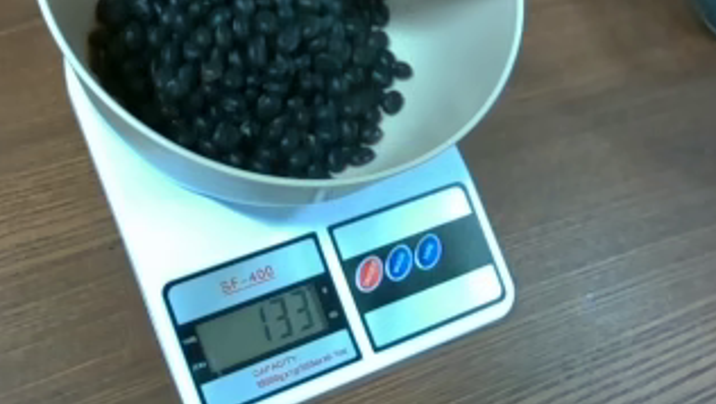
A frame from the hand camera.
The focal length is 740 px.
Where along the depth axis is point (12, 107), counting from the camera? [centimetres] around 30.6 centimetres
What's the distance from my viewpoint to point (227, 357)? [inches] around 11.0 inches
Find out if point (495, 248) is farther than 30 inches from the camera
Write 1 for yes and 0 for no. 0
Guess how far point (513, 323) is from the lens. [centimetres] around 34.3 centimetres
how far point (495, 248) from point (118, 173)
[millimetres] around 164 millimetres
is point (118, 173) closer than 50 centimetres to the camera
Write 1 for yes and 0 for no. 1
